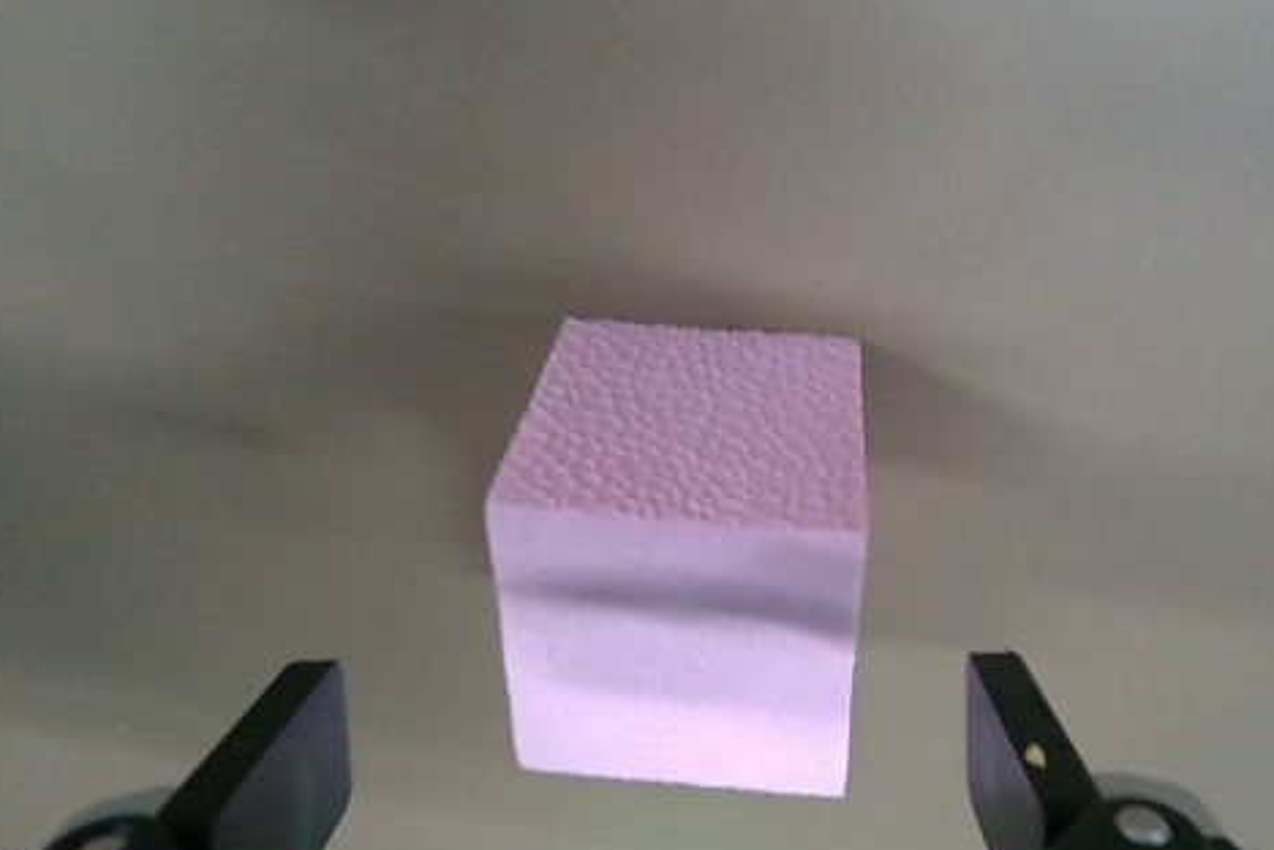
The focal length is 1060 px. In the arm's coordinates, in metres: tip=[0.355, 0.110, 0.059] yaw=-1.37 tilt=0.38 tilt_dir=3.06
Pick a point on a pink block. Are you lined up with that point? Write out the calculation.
Pink block: pixel (676, 505)
Where the gripper would land: (660, 660)
Error right in the picture ≈ 0.002 m
Error up in the picture ≈ 0.026 m
Picture right, in the arm's axes = (cos(yaw), sin(yaw)) = (cos(-1.37), sin(-1.37)) = (0.199, -0.980)
Picture up, in the arm's axes = (-sin(yaw), cos(yaw)) = (0.980, 0.199)
Move = error right · picture right + error up · picture up = 0.002 · (0.199, -0.980) + 0.026 · (0.980, 0.199) = (0.026, 0.003) m
Goal = tip + move = (0.355, 0.110) + (0.026, 0.003) = (0.381, 0.113) m
Length of the move = √(0.026² + 0.003²) = 0.026 m
Lined up (within 0.02 m)? 0.026 ≥ 0.02, so no
